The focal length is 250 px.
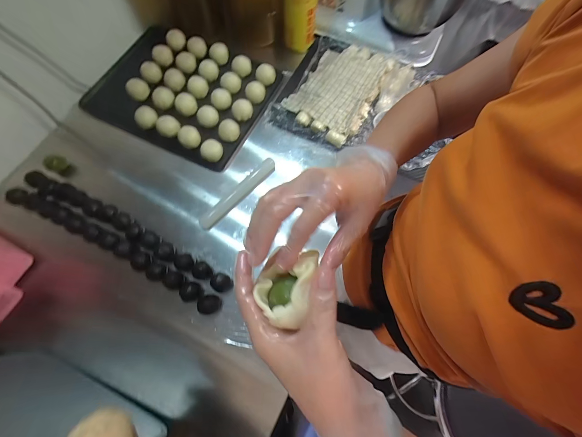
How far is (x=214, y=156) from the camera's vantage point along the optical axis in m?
0.616

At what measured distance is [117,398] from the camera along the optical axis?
441 millimetres

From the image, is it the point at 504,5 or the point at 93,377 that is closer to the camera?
the point at 93,377

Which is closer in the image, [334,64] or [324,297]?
[324,297]

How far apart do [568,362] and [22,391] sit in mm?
621

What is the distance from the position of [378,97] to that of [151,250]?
2.176 ft

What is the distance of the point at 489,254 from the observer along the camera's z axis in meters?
0.184

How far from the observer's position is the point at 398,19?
697 millimetres

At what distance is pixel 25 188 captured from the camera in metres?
0.599

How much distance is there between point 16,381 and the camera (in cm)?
38.4

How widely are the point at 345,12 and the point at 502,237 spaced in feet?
2.664

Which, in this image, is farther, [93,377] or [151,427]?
[93,377]

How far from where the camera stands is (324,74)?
0.689 m

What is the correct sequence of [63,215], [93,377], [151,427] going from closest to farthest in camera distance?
1. [151,427]
2. [93,377]
3. [63,215]

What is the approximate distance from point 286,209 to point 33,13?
81.6cm

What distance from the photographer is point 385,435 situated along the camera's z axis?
0.180 meters

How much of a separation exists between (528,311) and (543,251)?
0.037 m

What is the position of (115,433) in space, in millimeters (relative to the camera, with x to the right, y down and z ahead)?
(-186, 227, 269)

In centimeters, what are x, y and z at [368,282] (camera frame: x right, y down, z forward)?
(11.0, 9.0, 36.0)

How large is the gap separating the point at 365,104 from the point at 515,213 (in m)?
0.559

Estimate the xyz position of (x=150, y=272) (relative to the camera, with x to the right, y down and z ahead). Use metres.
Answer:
(-0.282, 0.109, 0.508)

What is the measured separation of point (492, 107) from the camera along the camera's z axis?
0.213 meters

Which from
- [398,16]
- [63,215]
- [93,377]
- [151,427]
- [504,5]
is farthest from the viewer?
[504,5]
